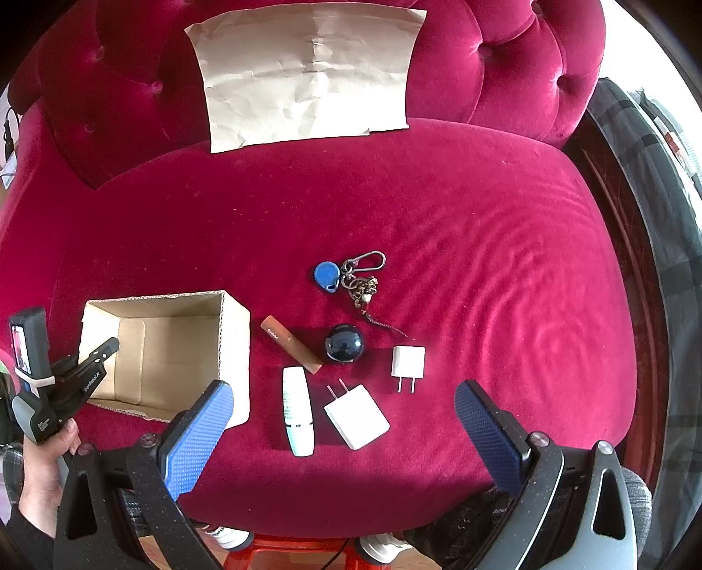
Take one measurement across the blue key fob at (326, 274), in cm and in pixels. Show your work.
Real size ≈ 3.4 cm
Opposite edges: (326, 261), (326, 291)
Apparent size = 291 - 261 = 30 px
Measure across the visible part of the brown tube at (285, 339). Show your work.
Real size ≈ 7.6 cm
Opposite edges: (264, 320), (318, 369)
Apparent size = √((318 - 264)² + (369 - 320)²) = 73 px
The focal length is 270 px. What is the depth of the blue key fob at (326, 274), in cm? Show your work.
Depth = focal length × real size / apparent size = 270 × 3.4 / 30 = 30.6 cm
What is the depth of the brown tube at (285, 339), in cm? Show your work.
Depth = focal length × real size / apparent size = 270 × 7.6 / 73 = 28.1 cm
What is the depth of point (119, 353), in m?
0.26
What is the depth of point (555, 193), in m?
0.34
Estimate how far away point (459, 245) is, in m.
0.31
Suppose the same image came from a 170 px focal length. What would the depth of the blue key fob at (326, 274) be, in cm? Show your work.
Depth = focal length × real size / apparent size = 170 × 3.4 / 30 = 19.3 cm
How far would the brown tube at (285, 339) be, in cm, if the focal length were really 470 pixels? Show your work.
Depth = focal length × real size / apparent size = 470 × 7.6 / 73 = 48.9 cm
